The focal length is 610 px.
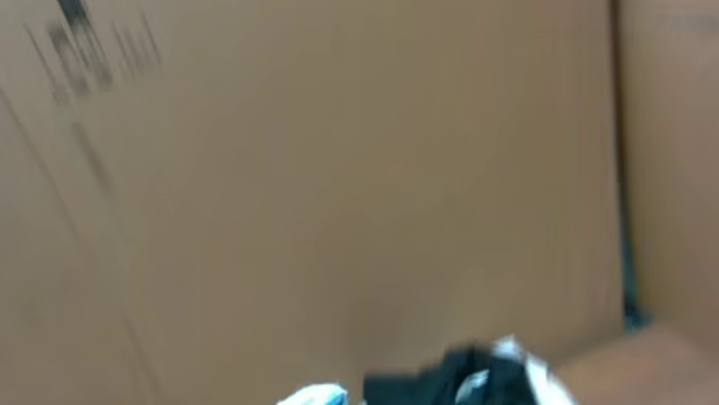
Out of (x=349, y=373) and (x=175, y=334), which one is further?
(x=349, y=373)

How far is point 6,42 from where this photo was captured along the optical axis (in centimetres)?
52.7

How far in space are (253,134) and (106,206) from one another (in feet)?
0.569

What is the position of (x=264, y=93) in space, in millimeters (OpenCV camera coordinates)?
(-102, -115, 641)

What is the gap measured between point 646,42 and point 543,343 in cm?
44.9

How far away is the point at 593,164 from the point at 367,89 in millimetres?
351

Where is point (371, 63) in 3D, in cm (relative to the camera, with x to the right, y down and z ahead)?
(1.1, -15.1, 67.6)

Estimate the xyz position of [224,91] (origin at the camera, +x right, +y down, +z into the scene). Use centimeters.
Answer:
(-14.1, -11.5, 62.4)

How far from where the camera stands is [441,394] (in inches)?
27.50

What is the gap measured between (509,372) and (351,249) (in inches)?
9.03

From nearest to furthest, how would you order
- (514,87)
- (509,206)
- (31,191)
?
(31,191) < (514,87) < (509,206)

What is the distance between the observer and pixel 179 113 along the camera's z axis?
613 millimetres

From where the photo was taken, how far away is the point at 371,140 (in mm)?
710

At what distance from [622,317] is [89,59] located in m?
0.848

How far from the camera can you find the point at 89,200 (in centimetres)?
60.9

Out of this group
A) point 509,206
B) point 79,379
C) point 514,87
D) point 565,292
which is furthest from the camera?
point 565,292

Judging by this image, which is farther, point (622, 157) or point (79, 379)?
point (622, 157)

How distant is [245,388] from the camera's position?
2.548 ft

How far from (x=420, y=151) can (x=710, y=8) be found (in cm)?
31.7

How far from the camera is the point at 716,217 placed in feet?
2.480

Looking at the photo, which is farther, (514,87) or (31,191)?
(514,87)

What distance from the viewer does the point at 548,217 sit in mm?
856

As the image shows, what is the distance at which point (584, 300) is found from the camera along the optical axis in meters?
0.947
